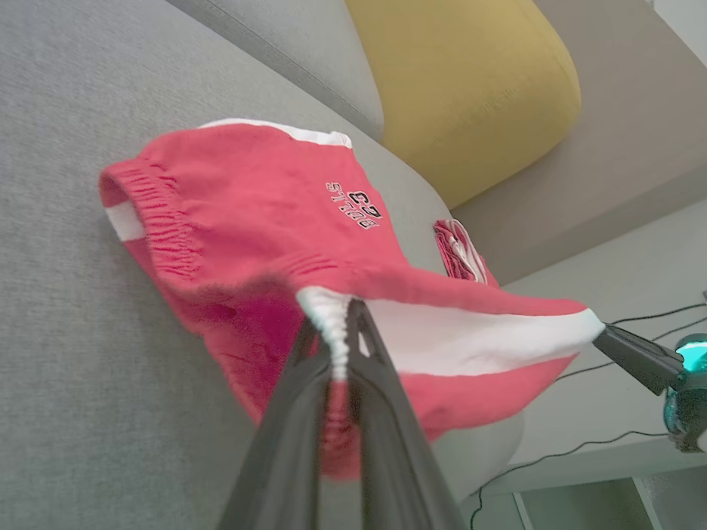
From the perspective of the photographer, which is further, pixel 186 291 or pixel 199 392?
pixel 199 392

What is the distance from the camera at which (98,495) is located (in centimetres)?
13.4

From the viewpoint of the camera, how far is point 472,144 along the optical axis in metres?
0.804

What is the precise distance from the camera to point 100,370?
15.1 cm

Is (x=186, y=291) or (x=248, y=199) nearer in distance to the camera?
(x=186, y=291)

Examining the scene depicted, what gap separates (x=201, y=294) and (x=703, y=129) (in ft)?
3.400

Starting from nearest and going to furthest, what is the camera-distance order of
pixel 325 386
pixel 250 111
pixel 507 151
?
pixel 325 386 → pixel 250 111 → pixel 507 151

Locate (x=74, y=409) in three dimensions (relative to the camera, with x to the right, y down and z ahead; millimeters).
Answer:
(-112, 58, 138)

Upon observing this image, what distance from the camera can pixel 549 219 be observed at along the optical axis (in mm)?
911

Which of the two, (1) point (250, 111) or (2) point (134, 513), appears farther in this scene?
(1) point (250, 111)

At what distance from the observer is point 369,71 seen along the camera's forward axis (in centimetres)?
82.5

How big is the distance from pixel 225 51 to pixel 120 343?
314 mm

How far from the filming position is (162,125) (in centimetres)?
23.4

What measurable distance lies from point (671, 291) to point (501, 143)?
0.599 m

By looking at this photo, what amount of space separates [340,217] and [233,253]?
0.530 feet

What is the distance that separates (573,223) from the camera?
2.894 ft

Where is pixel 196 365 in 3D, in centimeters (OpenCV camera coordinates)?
(-8.1, 5.2, 18.4)

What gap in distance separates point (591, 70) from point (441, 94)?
427 mm

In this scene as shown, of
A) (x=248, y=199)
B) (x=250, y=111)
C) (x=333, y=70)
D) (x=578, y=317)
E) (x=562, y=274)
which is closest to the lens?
(x=248, y=199)

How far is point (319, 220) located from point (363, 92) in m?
0.521

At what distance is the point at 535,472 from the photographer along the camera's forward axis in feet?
3.149

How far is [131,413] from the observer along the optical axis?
0.154 m

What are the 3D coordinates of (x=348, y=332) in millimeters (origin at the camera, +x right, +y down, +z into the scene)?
(-1, 16, 87)
